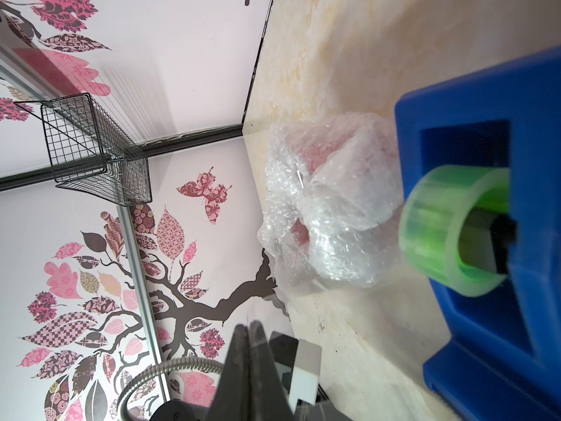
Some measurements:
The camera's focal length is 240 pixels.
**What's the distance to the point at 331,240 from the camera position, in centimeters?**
15.7 centimeters

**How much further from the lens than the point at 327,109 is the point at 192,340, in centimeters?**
45.7 centimeters

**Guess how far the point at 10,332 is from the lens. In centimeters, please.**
60.1 centimeters

